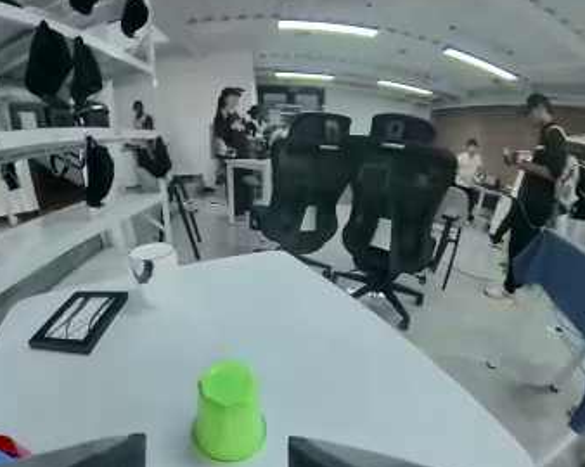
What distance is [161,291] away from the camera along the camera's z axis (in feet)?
1.219

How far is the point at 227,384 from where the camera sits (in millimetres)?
174

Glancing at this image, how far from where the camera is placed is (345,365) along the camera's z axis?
31.1 cm

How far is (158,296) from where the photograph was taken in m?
0.373

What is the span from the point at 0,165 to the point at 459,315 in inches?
117.89

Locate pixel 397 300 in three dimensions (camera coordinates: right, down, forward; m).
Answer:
(0.651, 0.375, 1.587)

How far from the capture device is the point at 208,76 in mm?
4749

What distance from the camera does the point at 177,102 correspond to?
15.377 ft

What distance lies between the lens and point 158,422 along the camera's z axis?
0.189 metres

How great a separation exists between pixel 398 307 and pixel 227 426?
5.212 ft

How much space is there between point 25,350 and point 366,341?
0.517m

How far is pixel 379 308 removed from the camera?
1.719 m

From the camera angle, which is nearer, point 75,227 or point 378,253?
point 75,227

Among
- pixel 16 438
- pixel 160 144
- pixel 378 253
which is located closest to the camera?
pixel 16 438

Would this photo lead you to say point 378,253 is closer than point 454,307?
Yes

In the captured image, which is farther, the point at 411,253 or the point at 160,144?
the point at 160,144

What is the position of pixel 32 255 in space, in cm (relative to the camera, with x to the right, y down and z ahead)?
(-80.4, 1.0, 57.3)

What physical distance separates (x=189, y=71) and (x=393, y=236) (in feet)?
16.682

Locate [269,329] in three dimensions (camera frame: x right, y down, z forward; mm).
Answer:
(-30, 138, 363)

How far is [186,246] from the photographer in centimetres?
242.0

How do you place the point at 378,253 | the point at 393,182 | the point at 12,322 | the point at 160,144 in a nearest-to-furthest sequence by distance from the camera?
the point at 12,322
the point at 393,182
the point at 378,253
the point at 160,144

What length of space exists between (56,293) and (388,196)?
138.0 centimetres

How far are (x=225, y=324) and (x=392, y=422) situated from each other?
25.6 cm
